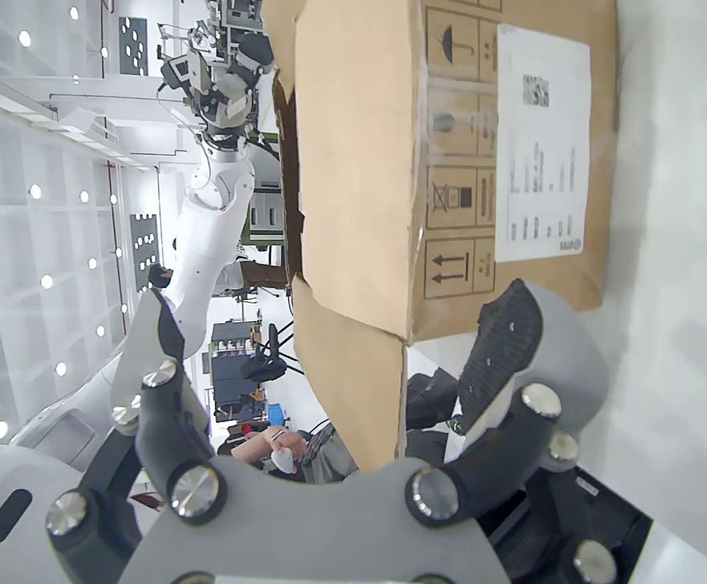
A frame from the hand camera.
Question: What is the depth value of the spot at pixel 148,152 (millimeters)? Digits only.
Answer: 5323

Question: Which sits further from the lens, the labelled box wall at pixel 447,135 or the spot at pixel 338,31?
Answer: spot at pixel 338,31

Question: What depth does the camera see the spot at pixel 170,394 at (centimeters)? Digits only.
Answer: 7.8

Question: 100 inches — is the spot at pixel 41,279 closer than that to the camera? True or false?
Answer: False

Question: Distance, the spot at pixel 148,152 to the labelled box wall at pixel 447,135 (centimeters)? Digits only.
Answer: 688.5

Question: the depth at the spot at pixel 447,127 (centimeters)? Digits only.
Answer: 16.2

